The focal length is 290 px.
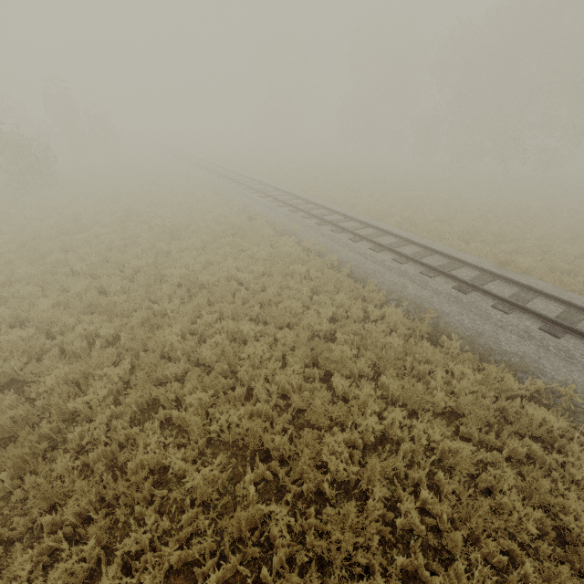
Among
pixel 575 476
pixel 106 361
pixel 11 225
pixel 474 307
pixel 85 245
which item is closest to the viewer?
pixel 575 476

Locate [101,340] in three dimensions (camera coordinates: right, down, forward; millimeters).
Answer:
(-4765, 1223, 7312)

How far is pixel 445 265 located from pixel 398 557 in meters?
9.26

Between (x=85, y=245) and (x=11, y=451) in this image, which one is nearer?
(x=11, y=451)

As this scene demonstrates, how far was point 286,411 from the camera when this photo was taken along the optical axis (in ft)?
19.7

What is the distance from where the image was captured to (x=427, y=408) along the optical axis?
19.0 feet

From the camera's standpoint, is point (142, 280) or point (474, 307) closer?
point (474, 307)

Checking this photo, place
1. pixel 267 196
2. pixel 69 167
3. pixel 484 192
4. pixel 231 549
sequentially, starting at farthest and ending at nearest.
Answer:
pixel 69 167, pixel 484 192, pixel 267 196, pixel 231 549

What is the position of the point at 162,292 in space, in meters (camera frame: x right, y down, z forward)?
(-4.01, 0.01, 9.08)

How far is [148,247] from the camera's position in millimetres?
12148

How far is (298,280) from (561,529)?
305 inches

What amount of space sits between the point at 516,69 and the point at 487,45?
4312mm

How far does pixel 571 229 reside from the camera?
16750mm

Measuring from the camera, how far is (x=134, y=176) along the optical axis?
23953 millimetres

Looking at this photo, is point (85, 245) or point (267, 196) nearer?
point (85, 245)

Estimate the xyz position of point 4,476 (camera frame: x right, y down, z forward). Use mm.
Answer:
(-4433, 2845, 4496)

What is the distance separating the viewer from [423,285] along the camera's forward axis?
9.72 meters

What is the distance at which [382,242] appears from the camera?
12.7 m

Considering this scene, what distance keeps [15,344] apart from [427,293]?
35.8 ft

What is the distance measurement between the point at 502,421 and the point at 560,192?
1206 inches

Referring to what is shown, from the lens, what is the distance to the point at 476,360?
6.71 meters
